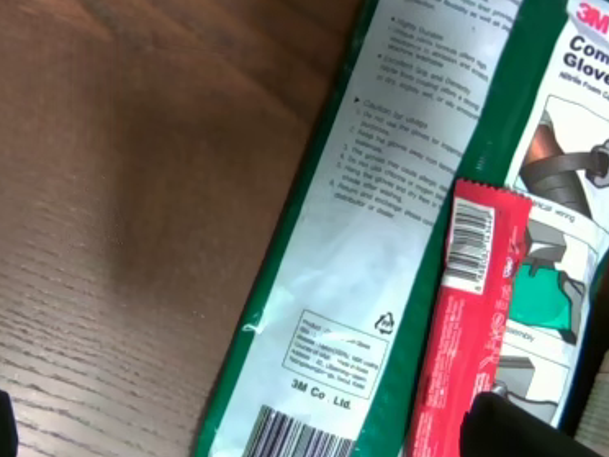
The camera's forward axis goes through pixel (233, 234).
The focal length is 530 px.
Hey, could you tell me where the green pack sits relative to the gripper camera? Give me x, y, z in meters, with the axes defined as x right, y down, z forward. 0.109, -0.072, 0.200
